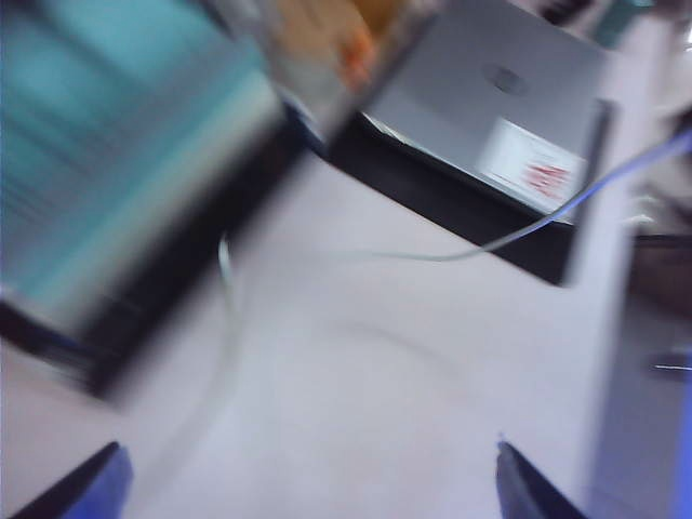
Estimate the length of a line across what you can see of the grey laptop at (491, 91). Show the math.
Physical span ~ 22.1 cm
Opposite edges: (412, 51), (589, 142)
Span in the image = sqrt((589 - 412)**2 + (142 - 51)**2) = 199 px
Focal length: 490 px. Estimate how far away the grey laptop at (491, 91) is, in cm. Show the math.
Depth = focal length * physical span / span in the image = 490 * 22.1 / 199 = 54.4 cm
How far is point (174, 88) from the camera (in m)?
0.33
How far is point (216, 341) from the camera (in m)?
0.36
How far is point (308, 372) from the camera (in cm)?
36.9
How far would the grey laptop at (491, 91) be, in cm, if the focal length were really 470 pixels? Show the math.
Depth = focal length * physical span / span in the image = 470 * 22.1 / 199 = 52.2 cm
